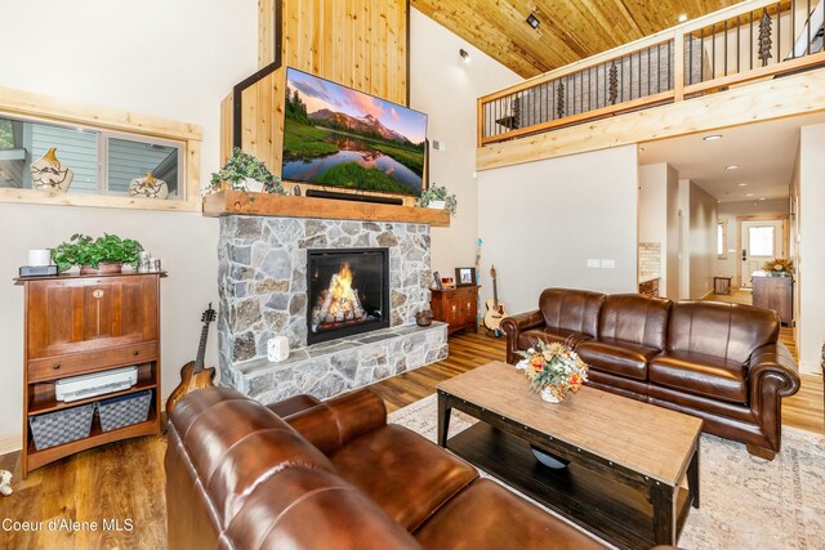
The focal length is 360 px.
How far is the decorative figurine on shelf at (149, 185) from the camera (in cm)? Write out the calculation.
Endpoints: (128, 187), (168, 187)
Actual size ≈ 33.2 cm
Size in pixels = 168 - 128 = 40 px
Distance from the camera = focal length * actual size / size in pixels = 360 * 33.2 / 40 = 298.8 cm
